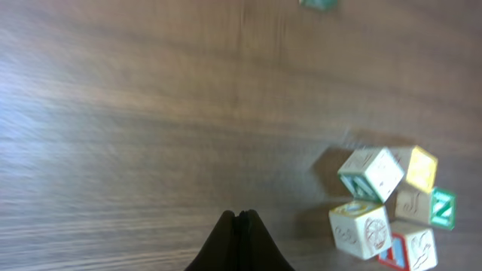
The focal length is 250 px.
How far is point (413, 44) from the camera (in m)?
0.259
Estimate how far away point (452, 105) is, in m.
0.270
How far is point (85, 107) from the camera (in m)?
0.147
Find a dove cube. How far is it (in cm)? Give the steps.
Pixel: (358, 220)
Edges: (333, 236), (387, 223)
Span in pixels = sqrt((387 - 333)^2 + (236 - 223)^2) = 56 px
Actual span ≈ 4.0 cm
Distance = focal length * actual span / span in pixels = 250 * 4.0 / 56 = 17.9 cm
